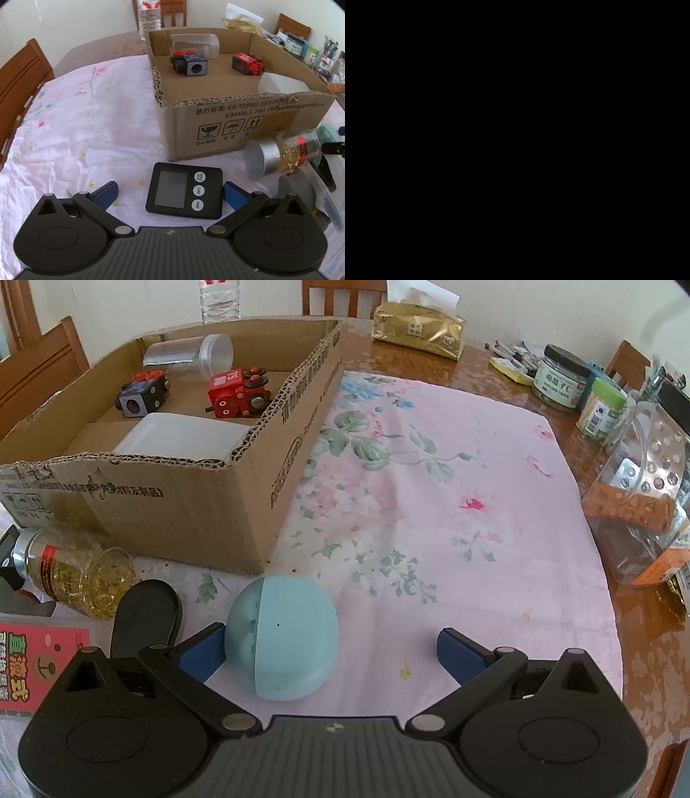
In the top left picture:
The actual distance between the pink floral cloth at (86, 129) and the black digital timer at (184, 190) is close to 6 inches.
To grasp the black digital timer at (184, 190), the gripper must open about 3 inches.
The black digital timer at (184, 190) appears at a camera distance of 6 inches.
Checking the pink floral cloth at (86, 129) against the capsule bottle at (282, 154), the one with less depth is the capsule bottle.
